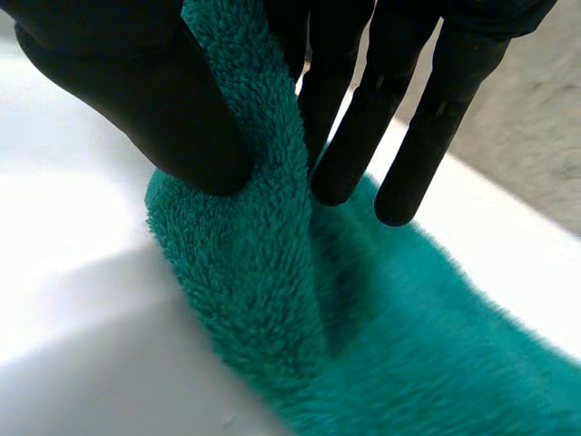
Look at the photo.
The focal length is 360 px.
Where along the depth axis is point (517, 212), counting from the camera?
48.9 cm from the camera.

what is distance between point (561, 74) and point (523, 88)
Roughly 4.8 cm.

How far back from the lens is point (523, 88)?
That's 55.0 cm.

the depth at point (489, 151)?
I'd say 59.3 cm.

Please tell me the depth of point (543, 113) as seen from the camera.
About 54.1 cm from the camera.

